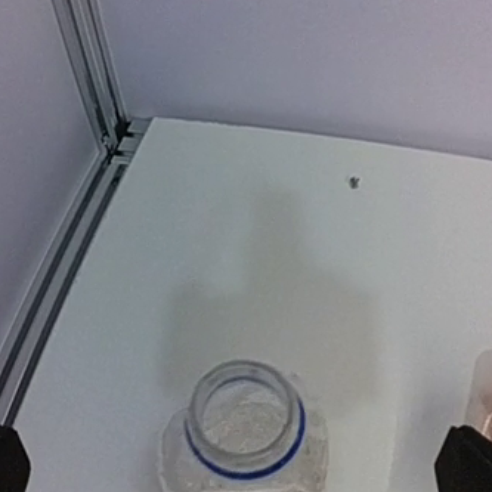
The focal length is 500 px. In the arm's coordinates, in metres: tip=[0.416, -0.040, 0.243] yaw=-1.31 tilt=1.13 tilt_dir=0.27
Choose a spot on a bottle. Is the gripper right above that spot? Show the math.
Bottle: pixel (244, 454)
Where the gripper would land: (232, 480)
Gap right in the image ≈ 0.003 m
Gap up in the image ≈ 0.007 m
Image right, in the arm's axes = (cos(yaw), sin(yaw)) = (cos(-1.31), sin(-1.31)) = (0.258, -0.966)
Image up, in the arm's axes = (-sin(yaw), cos(yaw)) = (0.966, 0.258)
Move = gap right * image right + gap up * image up = 0.003 * (0.258, -0.966) + 0.007 * (0.966, 0.258) = (0.008, -0.001) m
Target = tip + move = (0.416, -0.040) + (0.008, -0.001) = (0.424, -0.041) m
Distance to move = sqrt(0.008^2 + (-0.001)^2) = 0.008 m
Lined up (within 0.02 m)? 0.008 < 0.02, so yes
